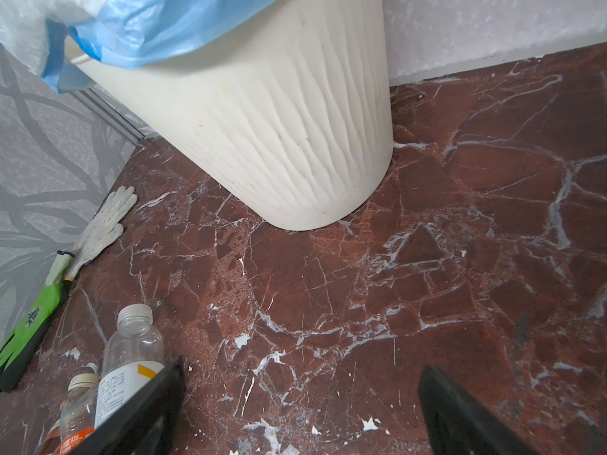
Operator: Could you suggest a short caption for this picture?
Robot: Lined bin on a marbled surface
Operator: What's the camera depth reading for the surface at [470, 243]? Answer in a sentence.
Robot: The range from the camera to the surface at [470, 243] is 24.6 centimetres.
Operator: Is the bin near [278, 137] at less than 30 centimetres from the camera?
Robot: Yes
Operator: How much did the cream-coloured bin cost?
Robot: I can't tell its price from the photo.
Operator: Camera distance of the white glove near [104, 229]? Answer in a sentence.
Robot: From the viewpoint of this photo, the white glove near [104, 229] is 54.6 centimetres away.
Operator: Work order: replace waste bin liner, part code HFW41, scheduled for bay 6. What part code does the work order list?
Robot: HFW41
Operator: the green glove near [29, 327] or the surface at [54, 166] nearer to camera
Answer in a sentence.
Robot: In the depth comparison of the green glove near [29, 327] and the surface at [54, 166], the closer one is the green glove near [29, 327].
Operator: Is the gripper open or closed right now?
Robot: Open
